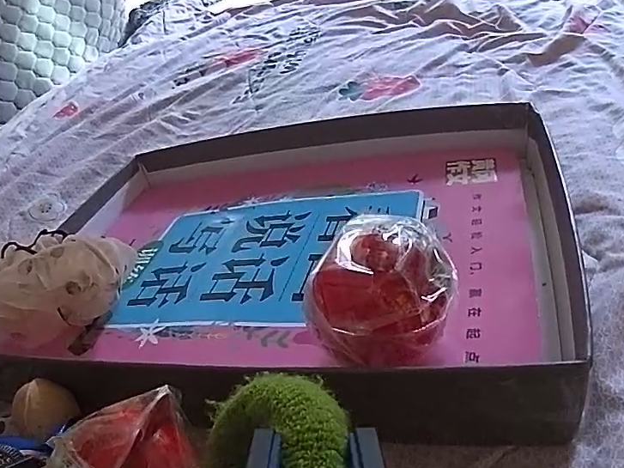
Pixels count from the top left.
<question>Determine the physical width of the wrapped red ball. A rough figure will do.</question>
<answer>roughly 4 cm</answer>
